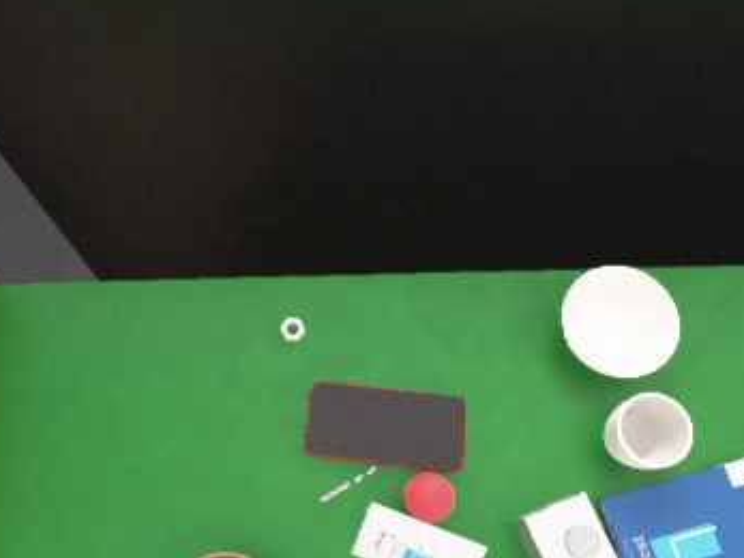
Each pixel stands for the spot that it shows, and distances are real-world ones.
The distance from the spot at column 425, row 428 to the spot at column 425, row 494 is 0.07 metres.
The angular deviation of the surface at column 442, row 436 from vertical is 90°.
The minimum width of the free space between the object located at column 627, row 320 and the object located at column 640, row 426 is 0.02 metres.
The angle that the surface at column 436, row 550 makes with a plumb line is 59°.
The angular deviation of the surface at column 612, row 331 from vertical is 90°.
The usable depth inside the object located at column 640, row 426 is 0.05 metres.
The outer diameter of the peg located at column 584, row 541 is 0.03 metres.
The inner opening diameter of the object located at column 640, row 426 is 0.06 metres.
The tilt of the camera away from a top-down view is 21°.
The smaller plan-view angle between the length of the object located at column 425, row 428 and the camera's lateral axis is 5°.
